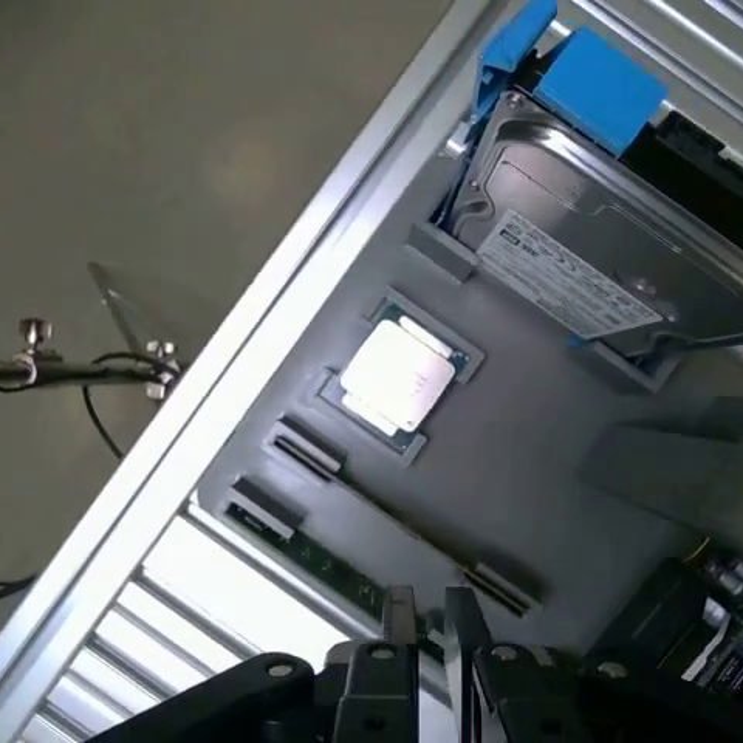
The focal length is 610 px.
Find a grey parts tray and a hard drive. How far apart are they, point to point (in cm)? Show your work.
Grey parts tray: at (488, 483), depth ~ 29.1 cm
Hard drive: at (598, 248), depth ~ 18.2 cm
Offset across the image ~ 9.0 cm
Depth offset = 29.1 - 18.2 = 10.9 cm
Total distance = sqrt(offset across the image**2 + depth offset**2) = sqrt(9.0**2 + 10.9**2) = 14.1 cm
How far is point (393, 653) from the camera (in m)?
0.109
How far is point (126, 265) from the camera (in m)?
1.165
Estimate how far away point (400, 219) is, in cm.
29.8
